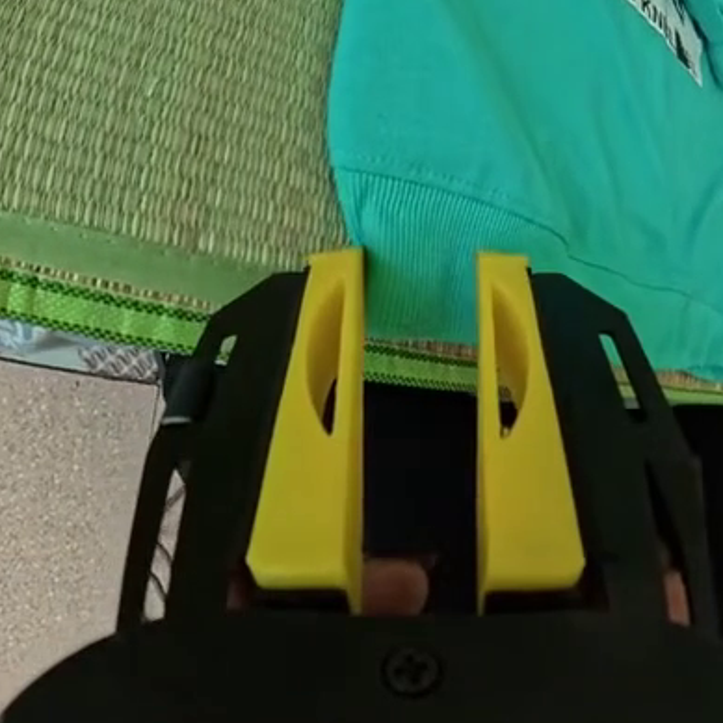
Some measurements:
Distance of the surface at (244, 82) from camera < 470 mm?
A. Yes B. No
A. Yes
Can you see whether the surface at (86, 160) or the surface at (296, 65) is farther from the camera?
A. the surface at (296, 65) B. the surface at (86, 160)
A. the surface at (296, 65)
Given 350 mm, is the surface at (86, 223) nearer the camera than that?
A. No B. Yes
B. Yes
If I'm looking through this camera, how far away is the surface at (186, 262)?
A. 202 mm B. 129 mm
A. 202 mm
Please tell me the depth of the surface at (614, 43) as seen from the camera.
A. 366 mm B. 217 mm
A. 366 mm
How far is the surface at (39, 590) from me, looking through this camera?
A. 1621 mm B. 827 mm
B. 827 mm
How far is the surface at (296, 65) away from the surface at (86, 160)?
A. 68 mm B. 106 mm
B. 106 mm
